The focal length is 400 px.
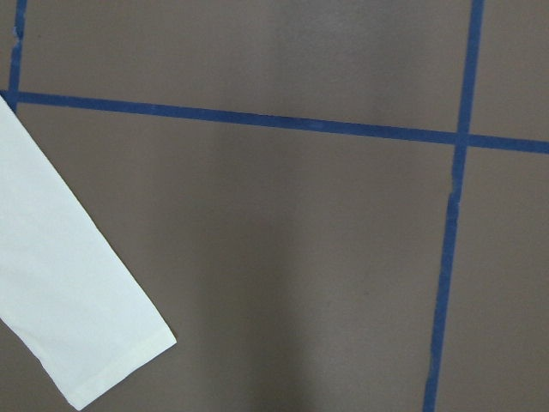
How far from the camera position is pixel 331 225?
34.2 centimetres

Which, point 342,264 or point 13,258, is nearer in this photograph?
point 342,264

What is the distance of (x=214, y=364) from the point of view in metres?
0.353

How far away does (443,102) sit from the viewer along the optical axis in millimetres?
331

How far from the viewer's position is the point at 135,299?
357 mm

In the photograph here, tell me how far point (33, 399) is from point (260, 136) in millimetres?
321

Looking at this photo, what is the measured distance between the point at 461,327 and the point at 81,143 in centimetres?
36.8

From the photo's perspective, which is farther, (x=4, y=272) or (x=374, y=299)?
(x=4, y=272)

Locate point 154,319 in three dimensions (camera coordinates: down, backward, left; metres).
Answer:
(0.103, -0.356, 0.108)

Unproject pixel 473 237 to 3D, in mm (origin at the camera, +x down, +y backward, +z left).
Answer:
(27, -332, -166)

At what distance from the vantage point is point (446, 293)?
1.101ft

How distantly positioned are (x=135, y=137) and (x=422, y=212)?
0.846 ft

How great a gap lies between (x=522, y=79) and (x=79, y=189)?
0.393m

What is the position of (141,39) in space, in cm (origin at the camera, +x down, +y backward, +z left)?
(-14.6, -35.0, 11.8)

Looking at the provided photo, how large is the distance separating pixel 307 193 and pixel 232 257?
8.7 cm

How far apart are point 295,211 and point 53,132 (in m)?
0.231

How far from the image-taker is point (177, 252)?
0.354m

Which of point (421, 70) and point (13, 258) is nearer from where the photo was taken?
point (421, 70)

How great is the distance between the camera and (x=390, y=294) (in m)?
0.340

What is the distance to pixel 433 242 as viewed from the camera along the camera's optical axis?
1.100ft

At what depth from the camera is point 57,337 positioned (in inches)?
14.31
